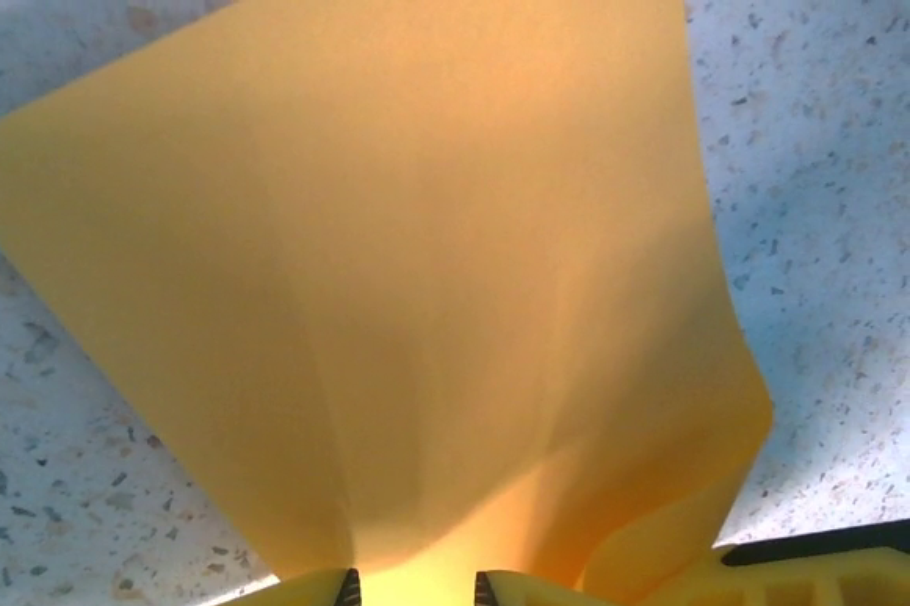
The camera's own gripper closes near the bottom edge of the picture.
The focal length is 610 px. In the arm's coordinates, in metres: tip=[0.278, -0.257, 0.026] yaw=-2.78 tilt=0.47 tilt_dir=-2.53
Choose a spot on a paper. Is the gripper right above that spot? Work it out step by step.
Paper: at (382, 249)
Where the gripper would land: (385, 553)
Error right in the image ≈ 0.001 m
Error up in the image ≈ 0.051 m
Image right, in the arm's axes = (cos(yaw), sin(yaw)) = (cos(-2.78), sin(-2.78)) = (-0.935, -0.354)
Image up, in the arm's axes = (-sin(yaw), cos(yaw)) = (0.354, -0.935)
Move = error right × image right + error up × image up = 0.001 × (-0.935, -0.354) + 0.051 × (0.354, -0.935) = (0.017, -0.048) m
Goal = tip + move = (0.278, -0.257) + (0.017, -0.048) = (0.295, -0.305) m
Distance to move = √(0.017² + (-0.048)²) = 0.051 m
Lined up (within 0.02 m)? 0.051 ≥ 0.02, so no
